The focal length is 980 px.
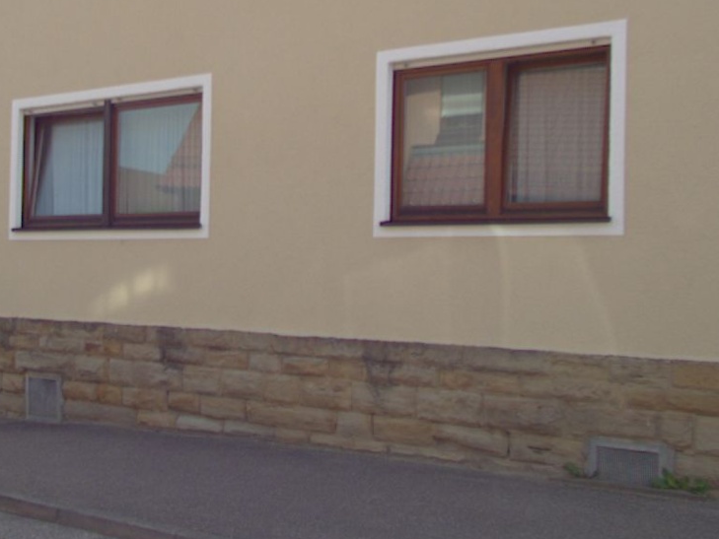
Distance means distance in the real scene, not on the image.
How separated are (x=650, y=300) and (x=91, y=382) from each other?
5.16 metres

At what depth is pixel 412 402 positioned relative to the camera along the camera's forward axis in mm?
7908

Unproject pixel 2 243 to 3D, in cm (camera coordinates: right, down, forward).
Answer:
(-386, -26, 1018)

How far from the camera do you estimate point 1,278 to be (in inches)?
399

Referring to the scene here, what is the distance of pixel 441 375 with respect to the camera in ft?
25.6

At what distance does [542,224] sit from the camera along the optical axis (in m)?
7.64

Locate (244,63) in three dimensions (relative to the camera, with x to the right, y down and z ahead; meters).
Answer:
(-1.04, -1.80, 8.79)

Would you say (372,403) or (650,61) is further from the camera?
(372,403)

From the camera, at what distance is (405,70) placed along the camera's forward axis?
8.14 meters

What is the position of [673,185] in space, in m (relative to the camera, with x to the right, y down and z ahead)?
(2.06, -0.55, 7.16)

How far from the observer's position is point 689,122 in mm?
7115

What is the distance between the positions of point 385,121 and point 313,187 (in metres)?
0.83

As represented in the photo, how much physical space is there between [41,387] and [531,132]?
5.38m

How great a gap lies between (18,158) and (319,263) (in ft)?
12.9

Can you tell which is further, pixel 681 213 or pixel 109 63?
pixel 109 63

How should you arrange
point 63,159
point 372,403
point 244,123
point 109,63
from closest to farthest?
point 372,403
point 244,123
point 109,63
point 63,159

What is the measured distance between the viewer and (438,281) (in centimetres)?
789

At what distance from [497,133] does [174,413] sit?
3754 millimetres

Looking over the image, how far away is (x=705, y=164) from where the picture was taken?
706 centimetres

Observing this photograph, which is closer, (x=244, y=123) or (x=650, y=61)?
(x=650, y=61)

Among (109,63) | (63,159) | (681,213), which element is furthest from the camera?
(63,159)

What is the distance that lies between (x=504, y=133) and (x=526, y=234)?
0.80 metres

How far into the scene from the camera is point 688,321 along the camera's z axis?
712 centimetres
